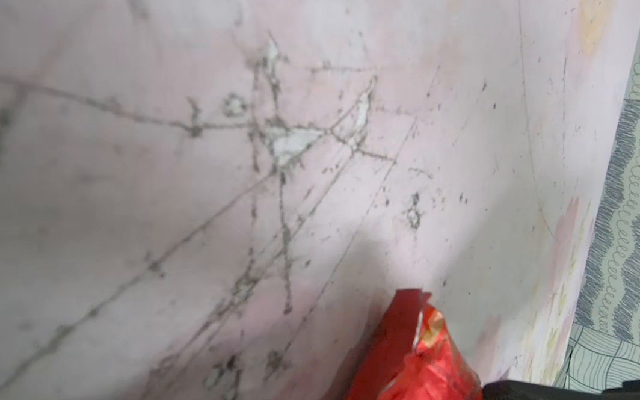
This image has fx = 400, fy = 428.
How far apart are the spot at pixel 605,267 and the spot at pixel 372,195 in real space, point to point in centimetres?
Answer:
69.4 cm
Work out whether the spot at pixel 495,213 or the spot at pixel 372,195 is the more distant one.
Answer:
the spot at pixel 495,213
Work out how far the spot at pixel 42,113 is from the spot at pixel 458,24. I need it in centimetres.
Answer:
12.0 cm
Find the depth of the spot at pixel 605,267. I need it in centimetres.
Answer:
62.4 cm
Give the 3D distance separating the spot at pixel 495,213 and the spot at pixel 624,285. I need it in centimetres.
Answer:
58.6 cm
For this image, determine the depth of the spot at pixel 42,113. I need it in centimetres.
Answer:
5.5 cm
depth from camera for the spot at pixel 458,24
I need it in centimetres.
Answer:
13.2 cm
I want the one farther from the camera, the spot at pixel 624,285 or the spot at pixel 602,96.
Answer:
the spot at pixel 624,285
